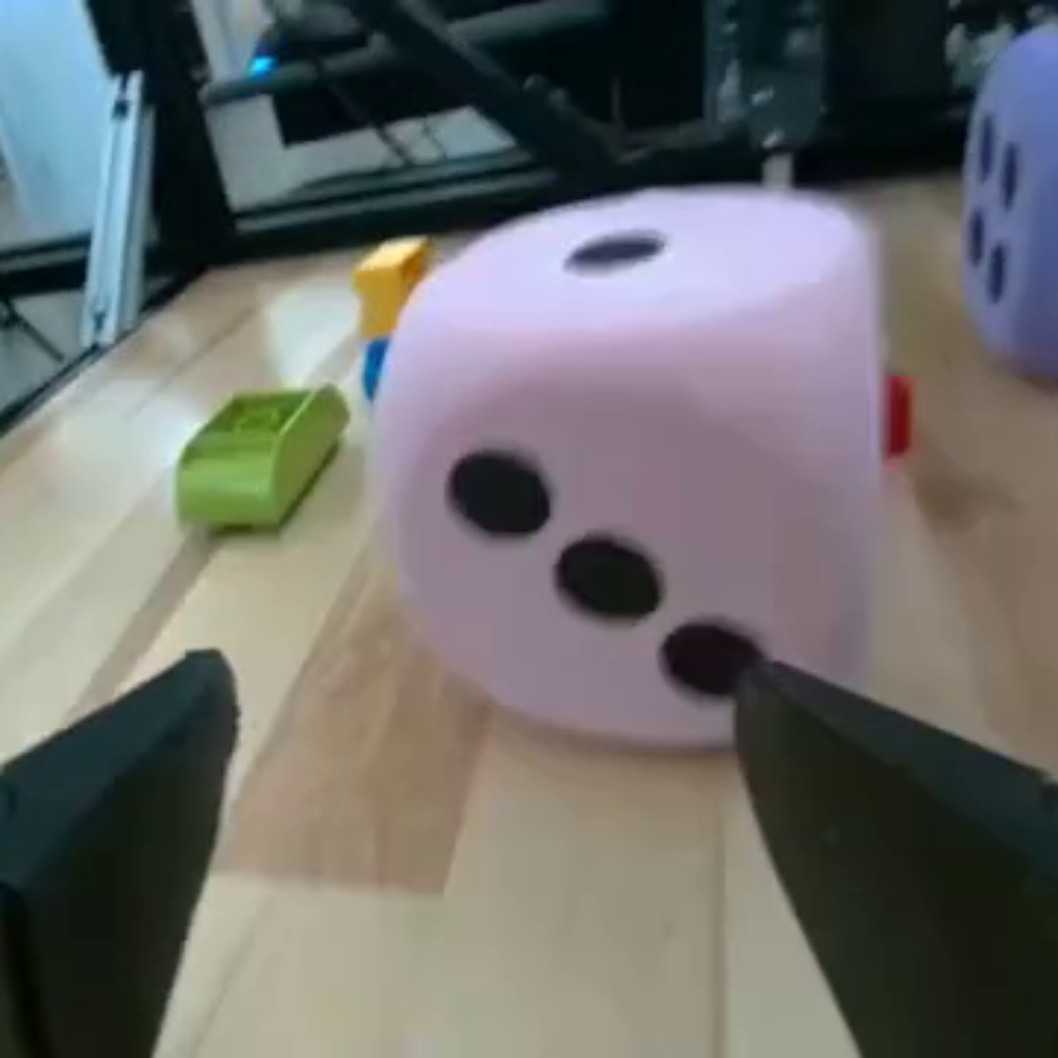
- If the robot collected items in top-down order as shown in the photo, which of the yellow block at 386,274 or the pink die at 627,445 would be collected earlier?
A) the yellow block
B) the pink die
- A) the yellow block
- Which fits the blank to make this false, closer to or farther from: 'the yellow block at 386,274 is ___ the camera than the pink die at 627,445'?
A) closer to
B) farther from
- A) closer to
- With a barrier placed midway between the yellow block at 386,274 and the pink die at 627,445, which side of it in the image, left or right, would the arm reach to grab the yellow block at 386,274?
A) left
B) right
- A) left
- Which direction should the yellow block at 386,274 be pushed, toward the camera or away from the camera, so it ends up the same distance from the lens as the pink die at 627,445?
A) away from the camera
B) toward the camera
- B) toward the camera
